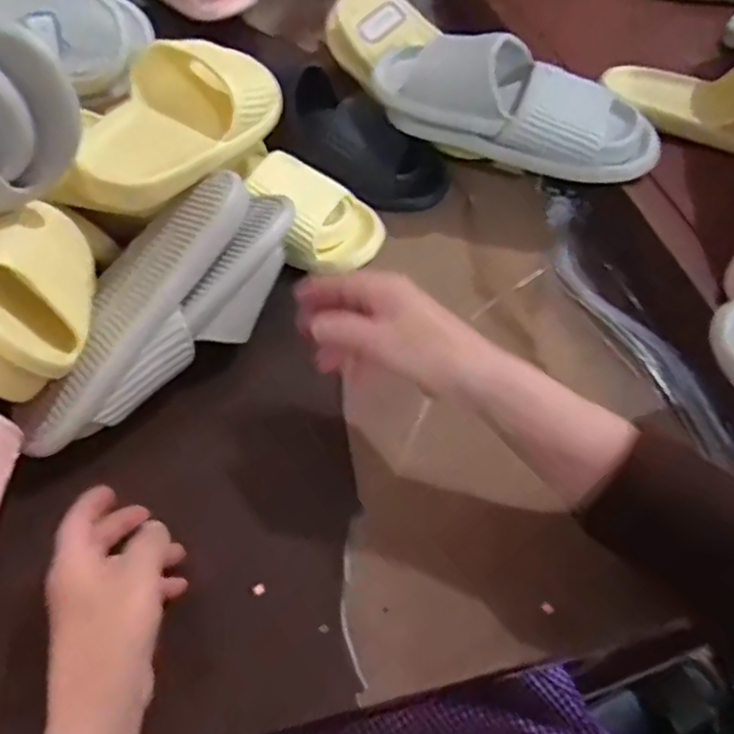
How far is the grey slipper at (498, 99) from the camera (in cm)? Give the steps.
Edge pixels: (375, 66), (660, 157)
True size across the view ≈ 28.2 cm
Apparent size = √((660 − 375)² + (157 − 66)²) = 299 px
Focal length ≈ 610 px
Distance from the camera = focal length × true size ÷ apparent size = 610 × 28.2 ÷ 299 = 57.5 cm
